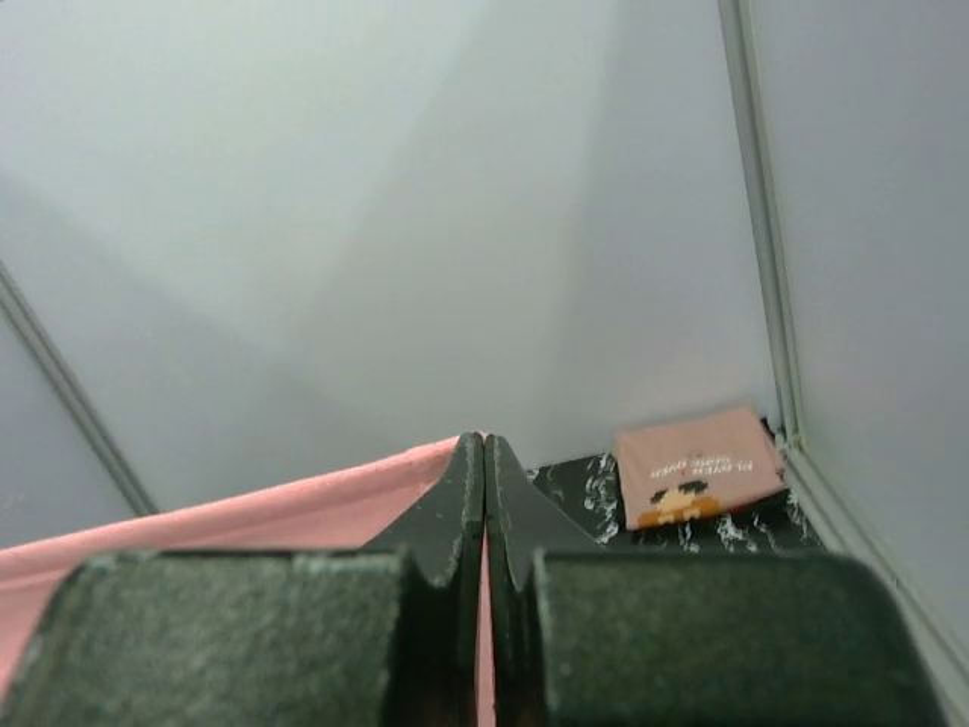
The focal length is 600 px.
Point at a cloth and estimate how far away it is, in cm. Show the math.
Position in the image: (698, 468)
Endpoints: (619, 484), (775, 451)
Apparent span = sqrt((775 - 619)**2 + (484 - 451)**2) = 159 px
Real span ~ 22.4 cm
Distance = focal length * real span / apparent span = 600 * 22.4 / 159 = 84.5 cm
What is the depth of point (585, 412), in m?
1.003
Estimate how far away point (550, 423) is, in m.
1.018
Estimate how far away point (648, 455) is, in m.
0.919
